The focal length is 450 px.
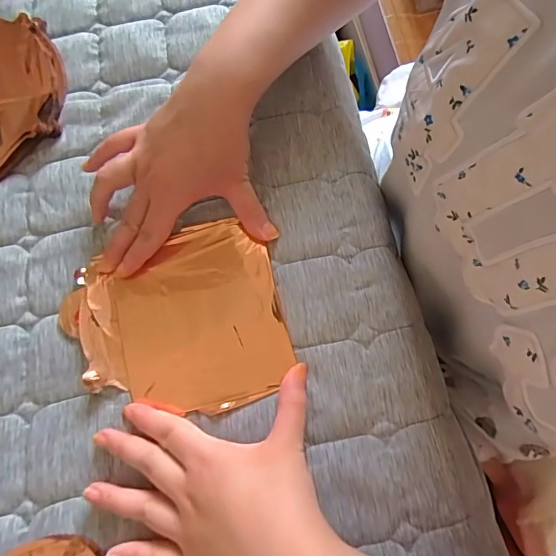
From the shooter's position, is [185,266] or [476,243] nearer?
[476,243]

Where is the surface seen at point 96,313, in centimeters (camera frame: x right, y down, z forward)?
(-14.0, 2.2, 37.7)

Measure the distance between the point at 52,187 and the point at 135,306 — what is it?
0.128 m

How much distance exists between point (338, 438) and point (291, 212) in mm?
173

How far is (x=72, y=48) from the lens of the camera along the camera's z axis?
15.98 inches

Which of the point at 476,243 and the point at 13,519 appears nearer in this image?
the point at 476,243

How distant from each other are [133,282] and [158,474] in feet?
0.450

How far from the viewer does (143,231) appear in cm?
35.6

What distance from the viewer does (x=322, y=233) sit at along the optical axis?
1.194ft

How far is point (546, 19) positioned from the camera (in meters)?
0.179

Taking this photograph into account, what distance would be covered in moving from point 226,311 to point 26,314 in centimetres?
16.2

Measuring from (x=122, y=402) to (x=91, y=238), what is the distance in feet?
0.431

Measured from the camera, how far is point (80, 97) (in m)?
0.402

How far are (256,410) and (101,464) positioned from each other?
116mm

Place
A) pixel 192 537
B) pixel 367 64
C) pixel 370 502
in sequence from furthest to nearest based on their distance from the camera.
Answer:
pixel 367 64, pixel 370 502, pixel 192 537

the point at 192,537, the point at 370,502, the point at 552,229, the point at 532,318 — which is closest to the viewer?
the point at 552,229

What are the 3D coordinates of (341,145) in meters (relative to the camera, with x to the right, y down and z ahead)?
(0.056, -0.118, 0.373)

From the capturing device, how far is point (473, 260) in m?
0.273

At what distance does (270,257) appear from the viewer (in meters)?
0.372

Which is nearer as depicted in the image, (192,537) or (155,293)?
(192,537)

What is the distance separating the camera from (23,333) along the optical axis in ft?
1.266

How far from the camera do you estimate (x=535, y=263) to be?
0.230 m

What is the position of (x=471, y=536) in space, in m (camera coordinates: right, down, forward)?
(0.135, 0.170, 0.335)
